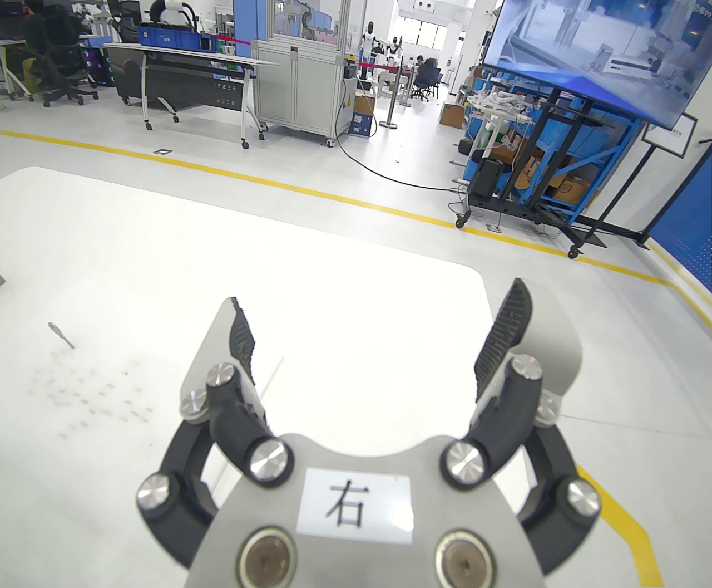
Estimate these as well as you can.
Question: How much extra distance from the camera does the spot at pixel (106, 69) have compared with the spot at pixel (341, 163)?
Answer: 0.53 meters

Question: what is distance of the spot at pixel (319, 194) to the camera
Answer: 2.13 meters

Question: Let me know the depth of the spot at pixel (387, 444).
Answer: 0.26 meters

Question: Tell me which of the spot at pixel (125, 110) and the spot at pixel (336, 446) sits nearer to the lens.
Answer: The spot at pixel (336, 446)

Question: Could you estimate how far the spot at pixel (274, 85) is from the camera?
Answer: 2.65 meters

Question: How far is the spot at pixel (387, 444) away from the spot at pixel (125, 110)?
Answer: 4.19 meters

